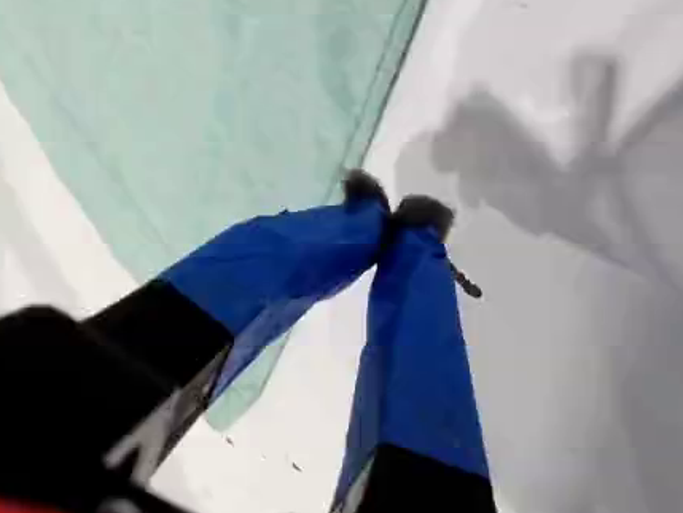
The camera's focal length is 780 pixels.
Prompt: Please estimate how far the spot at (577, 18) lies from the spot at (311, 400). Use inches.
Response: 5.8 inches

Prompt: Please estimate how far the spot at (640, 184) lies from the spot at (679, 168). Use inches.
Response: 0.3 inches

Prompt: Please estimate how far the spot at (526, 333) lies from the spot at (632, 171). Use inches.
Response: 1.9 inches

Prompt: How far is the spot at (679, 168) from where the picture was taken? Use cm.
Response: 14.6 centimetres

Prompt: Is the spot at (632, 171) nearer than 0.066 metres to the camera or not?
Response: No

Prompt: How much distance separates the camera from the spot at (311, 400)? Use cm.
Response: 25.1 centimetres

